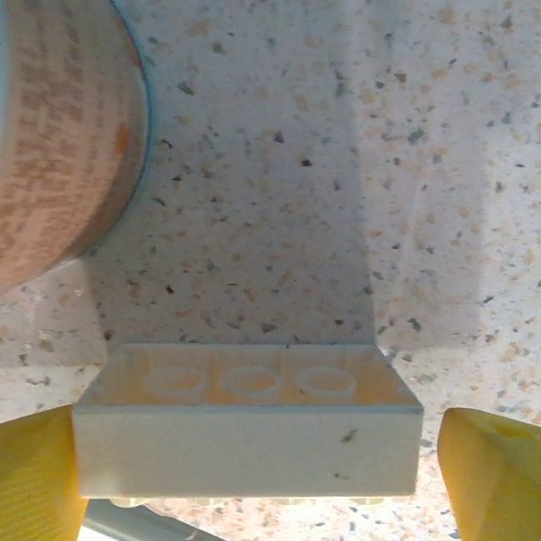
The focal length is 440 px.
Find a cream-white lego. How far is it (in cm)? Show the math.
Pixel: (245, 451)
Endpoints: (73, 424), (422, 416)
Apparent span = sqrt((422 - 73)**2 + (424 - 416)**2) = 349 px
Actual span ~ 6.3 cm
Depth = focal length * actual span / apparent span = 440 * 6.3 / 349 = 7.9 cm
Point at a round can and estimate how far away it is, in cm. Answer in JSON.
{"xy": [14, 147], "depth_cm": 4.4}
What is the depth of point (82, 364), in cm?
10.9
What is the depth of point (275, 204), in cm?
10.2
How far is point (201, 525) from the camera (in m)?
0.120
